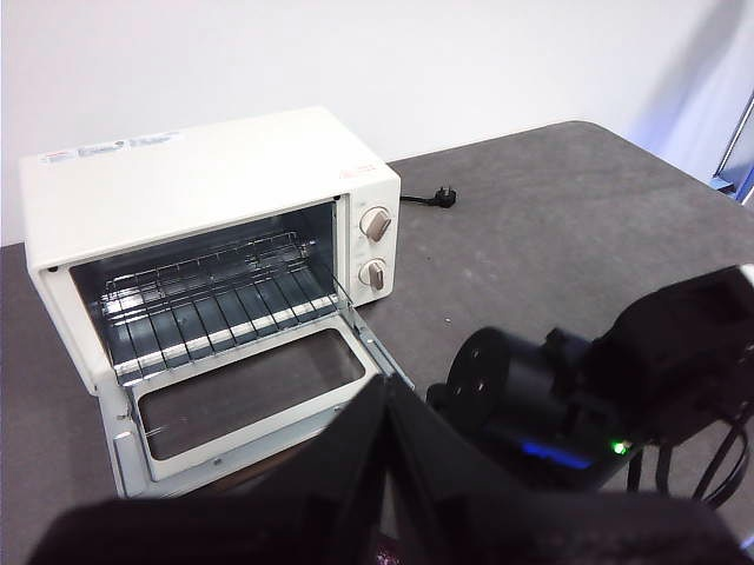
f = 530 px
Let's figure out how wide the oven is.
Answer: ~35.8 cm
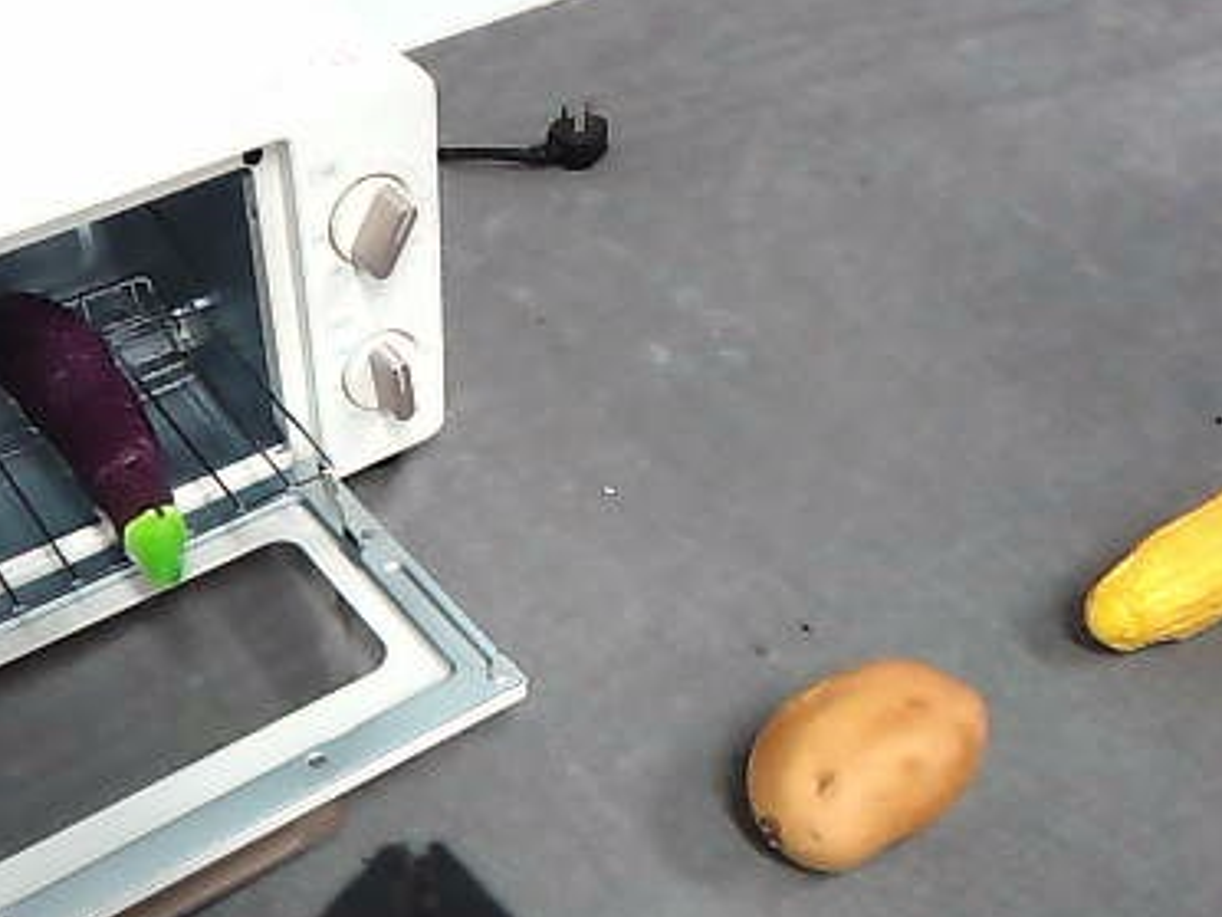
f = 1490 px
Let's figure out how wide the eggplant is.
Answer: ~3.7 cm
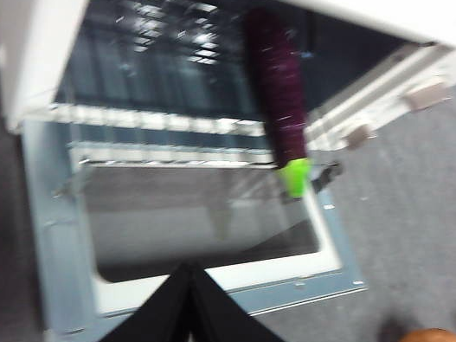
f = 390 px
Let's figure out how wide the purple eggplant is.
Answer: ~3.7 cm
